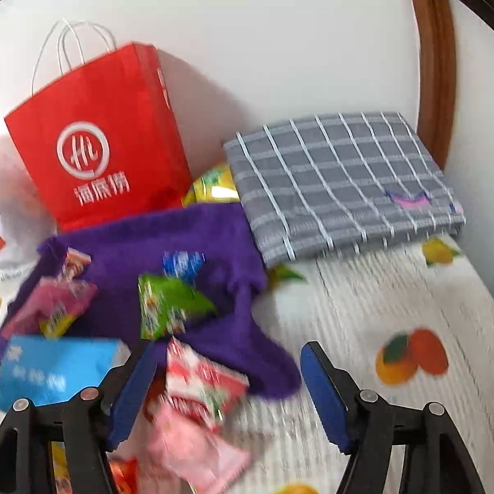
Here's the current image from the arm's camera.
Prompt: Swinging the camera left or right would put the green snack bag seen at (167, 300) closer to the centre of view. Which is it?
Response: left

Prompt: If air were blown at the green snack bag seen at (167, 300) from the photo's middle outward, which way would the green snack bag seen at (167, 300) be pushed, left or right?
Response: left

